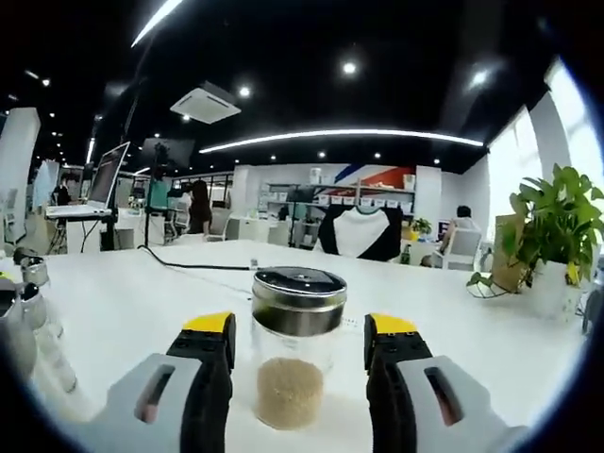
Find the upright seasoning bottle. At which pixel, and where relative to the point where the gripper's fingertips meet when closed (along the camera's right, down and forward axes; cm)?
(294,344), offset (-1.4, 0.4, -4.0)

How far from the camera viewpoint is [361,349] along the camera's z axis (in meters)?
0.21

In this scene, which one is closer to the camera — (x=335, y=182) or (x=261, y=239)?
(x=261, y=239)

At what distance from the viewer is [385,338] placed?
0.08 m

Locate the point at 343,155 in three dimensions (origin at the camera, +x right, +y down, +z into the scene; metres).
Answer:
(1.179, -1.952, 5.147)

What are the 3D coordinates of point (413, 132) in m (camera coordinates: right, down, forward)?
(2.015, -1.661, 2.830)

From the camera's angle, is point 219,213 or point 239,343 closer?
point 239,343

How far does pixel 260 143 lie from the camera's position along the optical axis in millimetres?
5029

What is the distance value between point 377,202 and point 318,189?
63.82 inches

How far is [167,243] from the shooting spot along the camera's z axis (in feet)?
6.22

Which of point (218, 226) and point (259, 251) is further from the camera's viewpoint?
point (218, 226)

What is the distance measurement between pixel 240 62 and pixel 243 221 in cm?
257.7

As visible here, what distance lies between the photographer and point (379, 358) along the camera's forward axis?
0.208 feet

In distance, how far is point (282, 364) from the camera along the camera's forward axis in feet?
0.30

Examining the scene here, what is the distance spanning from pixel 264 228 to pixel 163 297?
3254 mm

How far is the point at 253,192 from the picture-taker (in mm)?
5948

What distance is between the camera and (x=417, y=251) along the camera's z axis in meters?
2.19

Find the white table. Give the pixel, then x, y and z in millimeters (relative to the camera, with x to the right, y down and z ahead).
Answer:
[142,302], at (-252, 122, 226)

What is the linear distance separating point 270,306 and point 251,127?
4712 millimetres
